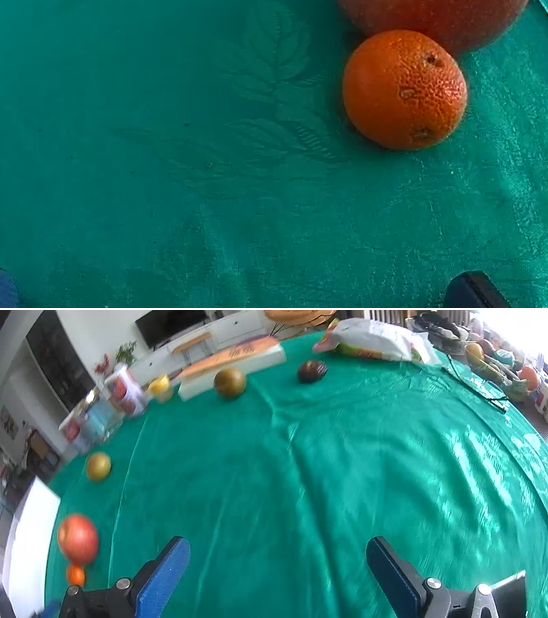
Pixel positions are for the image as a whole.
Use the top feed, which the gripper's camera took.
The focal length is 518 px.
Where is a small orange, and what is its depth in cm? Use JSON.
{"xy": [404, 88], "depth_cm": 12.2}
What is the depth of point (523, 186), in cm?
12.9
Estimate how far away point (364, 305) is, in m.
0.112
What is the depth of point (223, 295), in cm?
11.4
